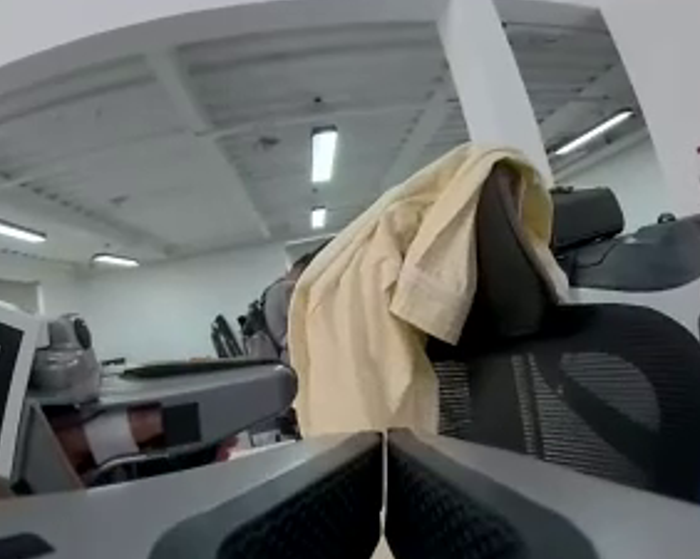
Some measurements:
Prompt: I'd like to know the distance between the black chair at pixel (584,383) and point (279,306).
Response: 1.8 metres

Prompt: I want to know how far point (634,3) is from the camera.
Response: 1.3 metres

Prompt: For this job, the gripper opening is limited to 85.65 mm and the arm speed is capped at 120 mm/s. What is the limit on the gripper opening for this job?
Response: 85.65 mm

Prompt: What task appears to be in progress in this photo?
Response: Possibly handling a garment draped over a chair

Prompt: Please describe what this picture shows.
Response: The picture shows a pale yellow garment draped over the top of a black mesh-backed chair in an indoor room with ceiling lights, with the two dark gripper jaws visible at the bottom edge.

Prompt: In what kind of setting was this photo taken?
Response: An indoor office or workshop space

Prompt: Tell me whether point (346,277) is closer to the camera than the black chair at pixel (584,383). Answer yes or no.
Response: no

